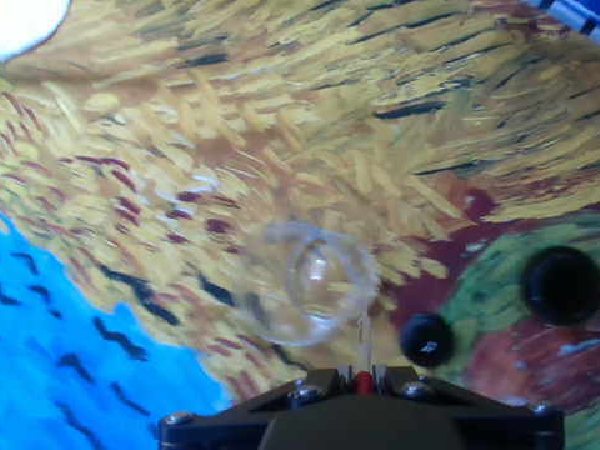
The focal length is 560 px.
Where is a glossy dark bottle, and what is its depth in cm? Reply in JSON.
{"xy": [563, 276], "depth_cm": 36.3}
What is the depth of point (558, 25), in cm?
46.5
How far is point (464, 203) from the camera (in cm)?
47.3
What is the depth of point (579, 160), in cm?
45.6
